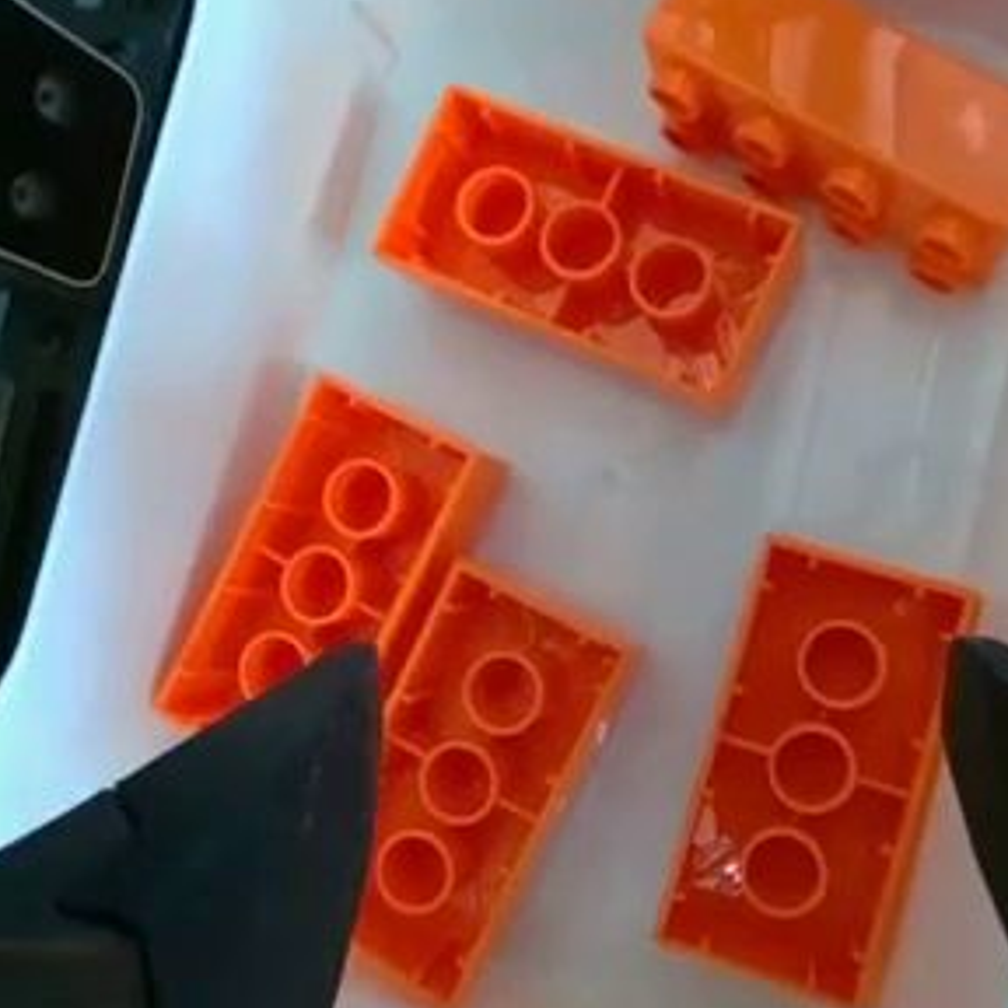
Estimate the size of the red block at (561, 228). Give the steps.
Real size ≈ 6.6 cm
Edge pixels: (416, 165), (768, 319)
Apparent size = √((768 - 416)² + (319 - 165)²) = 384 px
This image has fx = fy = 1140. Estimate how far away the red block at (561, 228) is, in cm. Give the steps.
Distance from the camera = focal length × real size / apparent size = 1140 × 6.6 / 384 = 19.6 cm
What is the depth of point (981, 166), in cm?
16.0
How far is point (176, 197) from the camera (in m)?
0.168
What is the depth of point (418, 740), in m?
0.186
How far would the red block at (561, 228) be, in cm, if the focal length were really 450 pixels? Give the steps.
Distance from the camera = focal length × real size / apparent size = 450 × 6.6 / 384 = 7.7 cm
